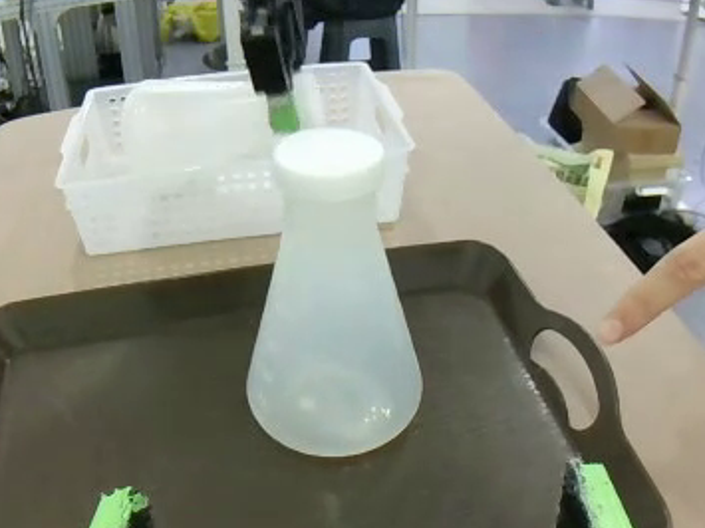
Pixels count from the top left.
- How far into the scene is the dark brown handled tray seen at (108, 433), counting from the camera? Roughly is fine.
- 42 centimetres
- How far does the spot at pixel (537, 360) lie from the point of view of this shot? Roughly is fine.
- 47 centimetres
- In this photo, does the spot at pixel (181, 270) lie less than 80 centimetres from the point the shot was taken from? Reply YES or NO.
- YES
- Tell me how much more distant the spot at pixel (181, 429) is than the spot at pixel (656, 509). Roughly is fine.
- 8 centimetres
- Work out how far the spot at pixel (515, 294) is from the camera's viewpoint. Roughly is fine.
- 50 centimetres
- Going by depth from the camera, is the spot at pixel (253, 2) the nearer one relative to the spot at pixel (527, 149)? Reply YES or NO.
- YES
